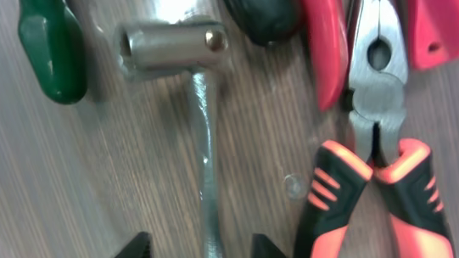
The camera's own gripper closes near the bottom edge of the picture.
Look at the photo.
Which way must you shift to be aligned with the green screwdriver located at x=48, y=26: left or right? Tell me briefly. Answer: The answer is left.
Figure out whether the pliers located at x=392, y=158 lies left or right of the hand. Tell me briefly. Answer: I'm going with right.
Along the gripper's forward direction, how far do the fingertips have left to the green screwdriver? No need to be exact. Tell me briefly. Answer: About 33 mm along the axis.
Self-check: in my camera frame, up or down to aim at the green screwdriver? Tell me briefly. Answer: Go up to aim at the green screwdriver.
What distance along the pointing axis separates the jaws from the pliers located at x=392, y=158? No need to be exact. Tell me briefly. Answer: Something like 15 mm.
